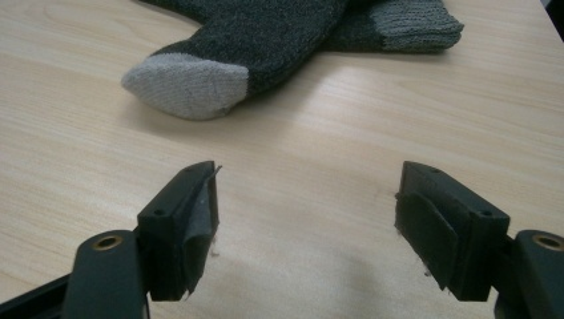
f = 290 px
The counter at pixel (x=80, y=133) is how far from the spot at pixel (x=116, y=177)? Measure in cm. I get 4.3 cm.
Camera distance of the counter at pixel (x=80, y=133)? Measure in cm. Roughly 16.6 cm from the viewpoint.
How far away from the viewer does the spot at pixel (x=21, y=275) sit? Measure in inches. It's about 4.8 in away.
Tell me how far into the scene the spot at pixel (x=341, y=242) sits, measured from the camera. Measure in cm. Roughly 12.8 cm.
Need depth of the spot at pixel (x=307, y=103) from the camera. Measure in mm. Looks like 179 mm.
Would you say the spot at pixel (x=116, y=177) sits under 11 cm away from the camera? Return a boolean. False
